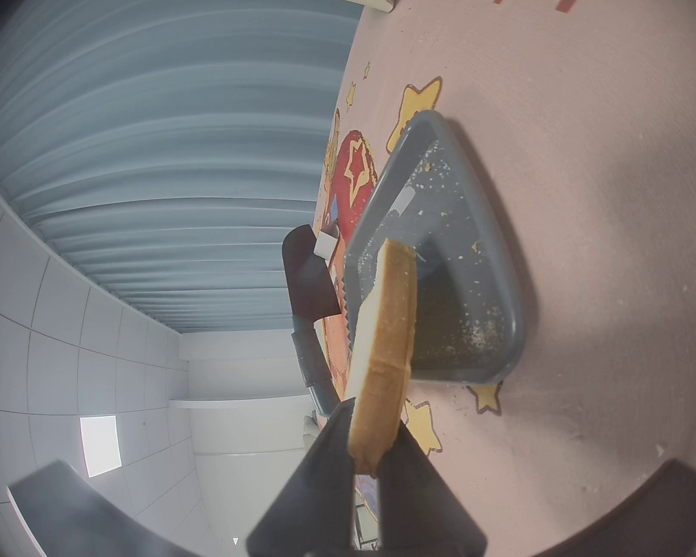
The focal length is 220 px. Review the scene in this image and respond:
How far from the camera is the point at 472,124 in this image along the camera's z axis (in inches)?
2.57

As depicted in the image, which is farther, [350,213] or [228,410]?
[228,410]

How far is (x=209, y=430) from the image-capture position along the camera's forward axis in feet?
9.456

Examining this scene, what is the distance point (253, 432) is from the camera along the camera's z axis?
3.013 meters

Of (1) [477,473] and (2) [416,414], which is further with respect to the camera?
(2) [416,414]

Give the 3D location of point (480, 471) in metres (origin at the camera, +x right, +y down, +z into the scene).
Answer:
(0.049, 0.073, 0.058)

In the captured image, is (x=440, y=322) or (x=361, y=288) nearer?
(x=440, y=322)

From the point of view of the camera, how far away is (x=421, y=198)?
0.316 feet

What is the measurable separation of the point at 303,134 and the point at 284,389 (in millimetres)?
3582

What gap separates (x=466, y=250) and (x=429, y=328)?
40 mm

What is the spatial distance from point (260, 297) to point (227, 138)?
171.2 cm

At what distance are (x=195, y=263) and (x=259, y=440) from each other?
310.5cm

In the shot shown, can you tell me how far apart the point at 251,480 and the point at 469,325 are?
178.56 inches

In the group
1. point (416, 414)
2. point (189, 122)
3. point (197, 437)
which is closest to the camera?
point (416, 414)

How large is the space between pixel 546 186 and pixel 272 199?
1220mm

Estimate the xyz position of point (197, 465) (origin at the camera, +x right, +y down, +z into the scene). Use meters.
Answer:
(-2.632, 3.076, 2.620)

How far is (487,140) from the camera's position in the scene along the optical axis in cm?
6.0

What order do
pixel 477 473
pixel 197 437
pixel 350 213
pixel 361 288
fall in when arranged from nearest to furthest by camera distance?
pixel 477 473 → pixel 361 288 → pixel 350 213 → pixel 197 437

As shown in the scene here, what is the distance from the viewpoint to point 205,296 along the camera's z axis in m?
2.056

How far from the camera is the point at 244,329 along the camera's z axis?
3.428 meters

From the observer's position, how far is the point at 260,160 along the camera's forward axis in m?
0.894

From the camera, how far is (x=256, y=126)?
75.7 cm

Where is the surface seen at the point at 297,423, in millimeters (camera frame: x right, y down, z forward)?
(-864, 2343, 3183)
